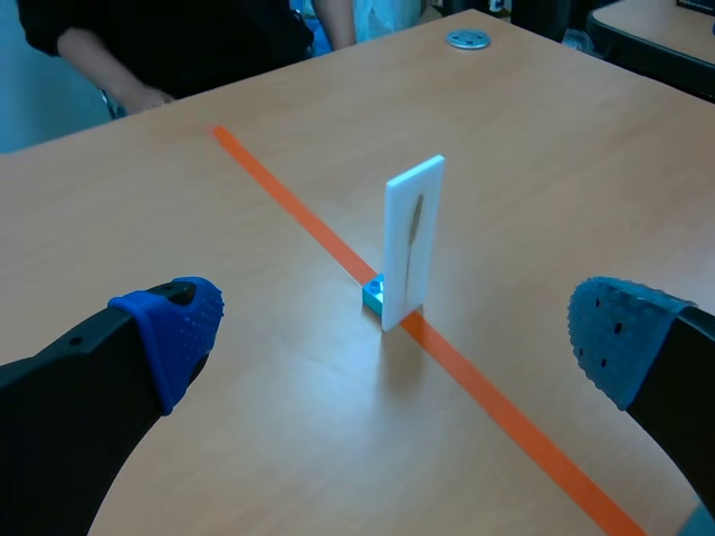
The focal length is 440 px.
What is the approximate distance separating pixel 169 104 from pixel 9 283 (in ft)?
1.017

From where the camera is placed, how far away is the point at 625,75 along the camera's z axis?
648 millimetres

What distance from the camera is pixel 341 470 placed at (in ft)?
0.952

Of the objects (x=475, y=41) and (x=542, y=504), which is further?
(x=475, y=41)

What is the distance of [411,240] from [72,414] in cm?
25.7

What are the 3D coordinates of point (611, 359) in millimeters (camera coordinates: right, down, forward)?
(54, 18, 95)

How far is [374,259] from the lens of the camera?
409 millimetres

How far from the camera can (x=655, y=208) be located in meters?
0.459

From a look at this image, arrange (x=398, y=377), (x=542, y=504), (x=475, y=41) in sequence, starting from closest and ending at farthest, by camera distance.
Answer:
(x=542, y=504) < (x=398, y=377) < (x=475, y=41)

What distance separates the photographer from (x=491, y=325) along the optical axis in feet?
1.192

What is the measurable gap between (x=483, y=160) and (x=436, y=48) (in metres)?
0.296

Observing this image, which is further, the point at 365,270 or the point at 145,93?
the point at 145,93

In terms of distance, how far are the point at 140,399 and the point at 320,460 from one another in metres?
0.232

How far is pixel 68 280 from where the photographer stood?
0.391 meters

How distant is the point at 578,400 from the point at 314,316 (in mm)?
212

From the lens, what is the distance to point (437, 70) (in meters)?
0.646

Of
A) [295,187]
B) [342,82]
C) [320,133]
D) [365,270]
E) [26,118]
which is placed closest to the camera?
[365,270]

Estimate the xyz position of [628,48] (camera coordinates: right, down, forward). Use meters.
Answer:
(0.451, -0.387, 0.734)

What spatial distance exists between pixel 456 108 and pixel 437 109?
2.5cm

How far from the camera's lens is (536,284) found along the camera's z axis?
39.2 cm

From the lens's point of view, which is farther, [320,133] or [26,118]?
[26,118]

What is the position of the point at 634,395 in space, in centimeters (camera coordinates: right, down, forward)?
(5.6, 2.5, 9.0)

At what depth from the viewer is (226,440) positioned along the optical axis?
0.991 feet
